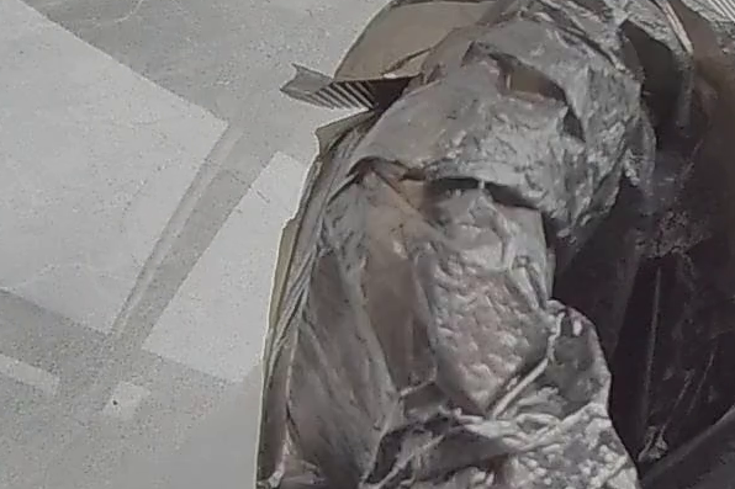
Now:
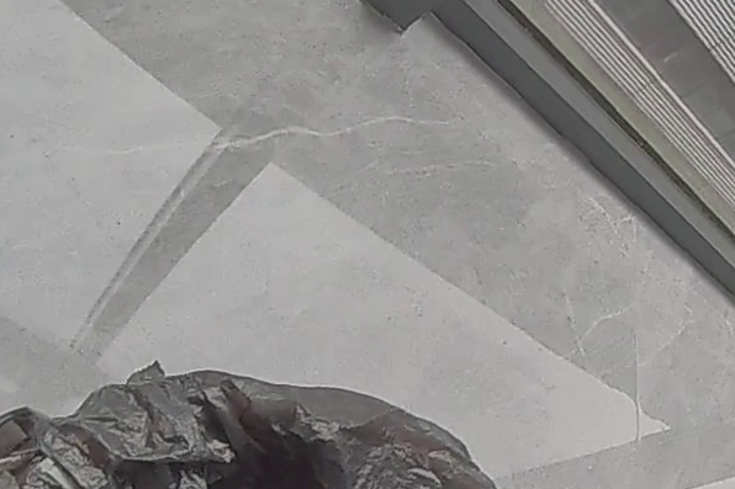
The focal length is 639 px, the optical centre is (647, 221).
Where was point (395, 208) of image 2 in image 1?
hidden
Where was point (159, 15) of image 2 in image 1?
out of view
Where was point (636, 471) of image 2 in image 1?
out of view
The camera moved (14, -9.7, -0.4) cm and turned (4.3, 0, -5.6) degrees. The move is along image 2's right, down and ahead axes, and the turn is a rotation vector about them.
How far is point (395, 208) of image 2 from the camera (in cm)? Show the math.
Match in image 1: hidden, so can't triangulate
Depth ≈ 59.7 cm
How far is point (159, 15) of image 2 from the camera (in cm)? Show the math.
Match in image 1: out of view, so can't triangulate
Depth ≈ 44.0 cm
